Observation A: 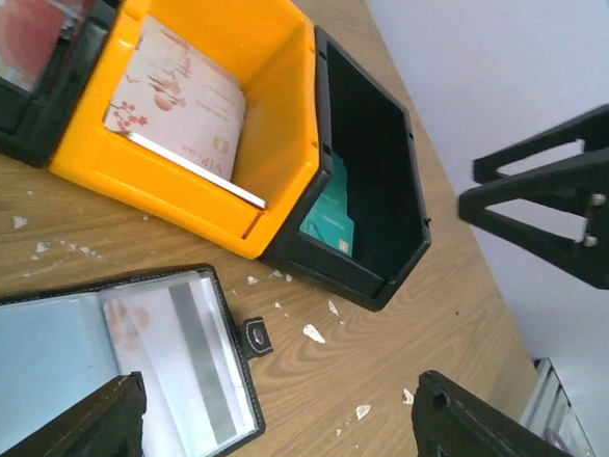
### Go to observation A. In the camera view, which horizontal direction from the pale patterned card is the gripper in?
Right.

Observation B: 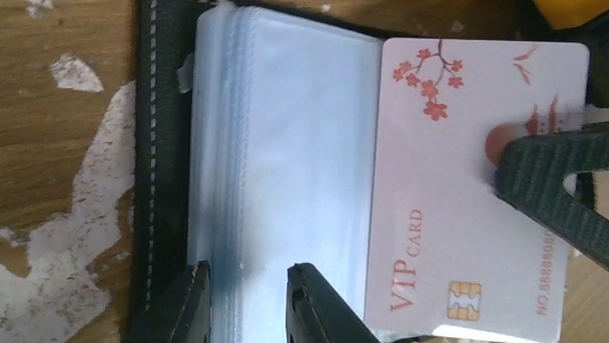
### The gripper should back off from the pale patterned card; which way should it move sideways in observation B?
Left.

